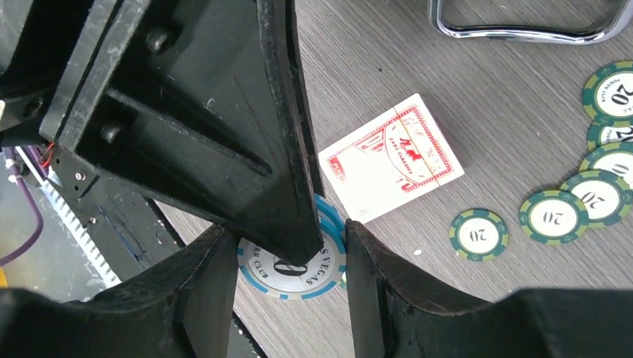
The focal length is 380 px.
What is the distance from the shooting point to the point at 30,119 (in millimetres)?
88

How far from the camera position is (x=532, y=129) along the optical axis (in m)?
0.265

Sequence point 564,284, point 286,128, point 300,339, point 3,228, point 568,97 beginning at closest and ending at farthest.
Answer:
point 286,128 < point 568,97 < point 564,284 < point 300,339 < point 3,228

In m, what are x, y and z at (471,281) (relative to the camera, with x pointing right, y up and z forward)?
(0.118, -0.078, 0.297)

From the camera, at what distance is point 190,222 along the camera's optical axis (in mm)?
387

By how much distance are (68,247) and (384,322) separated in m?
0.498

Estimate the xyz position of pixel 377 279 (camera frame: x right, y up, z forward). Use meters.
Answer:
(0.014, -0.023, 0.087)

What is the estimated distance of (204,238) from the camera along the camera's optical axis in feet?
0.372

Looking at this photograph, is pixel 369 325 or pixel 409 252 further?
pixel 409 252

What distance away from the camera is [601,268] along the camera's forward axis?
0.265 meters

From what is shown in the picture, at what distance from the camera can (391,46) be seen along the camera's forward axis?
288mm

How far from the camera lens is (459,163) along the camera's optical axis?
285mm

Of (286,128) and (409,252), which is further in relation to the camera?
(409,252)

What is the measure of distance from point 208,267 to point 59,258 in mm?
486

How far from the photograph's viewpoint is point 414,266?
0.096 metres

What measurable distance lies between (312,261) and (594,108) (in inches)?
8.68

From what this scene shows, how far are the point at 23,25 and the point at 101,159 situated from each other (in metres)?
0.036

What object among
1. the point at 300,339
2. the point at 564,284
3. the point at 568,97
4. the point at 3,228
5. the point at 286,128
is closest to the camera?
the point at 286,128

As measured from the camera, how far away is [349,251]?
0.422 feet

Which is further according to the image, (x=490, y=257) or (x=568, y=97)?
(x=490, y=257)

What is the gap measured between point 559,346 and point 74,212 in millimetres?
515

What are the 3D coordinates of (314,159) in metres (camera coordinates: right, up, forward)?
(-0.001, 0.006, 0.125)

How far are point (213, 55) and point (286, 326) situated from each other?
1.051ft
